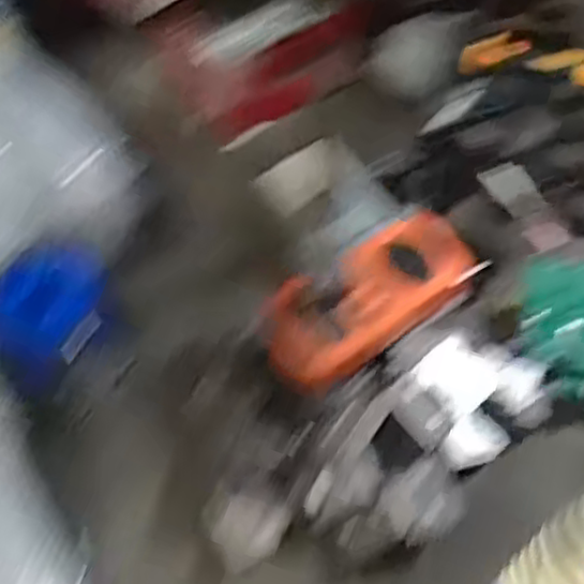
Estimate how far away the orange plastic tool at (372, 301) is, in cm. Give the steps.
Edges: (268, 359), (458, 232)
Real size parallel to the image plane ~ 15.6 cm
Apparent size = sqrt((458 - 268)**2 + (359 - 232)**2) = 229 px
Focal length ~ 760 px
Distance = focal length * real size / apparent size = 760 * 15.6 / 229 = 51.8 cm
